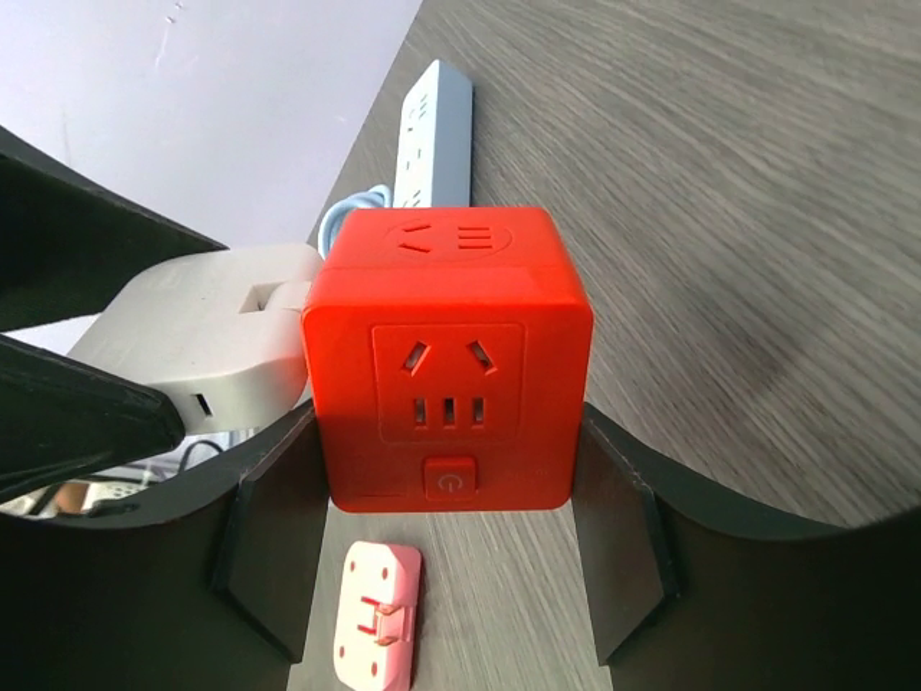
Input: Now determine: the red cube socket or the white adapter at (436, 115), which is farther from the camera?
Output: The white adapter.
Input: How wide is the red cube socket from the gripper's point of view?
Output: 5.7 cm.
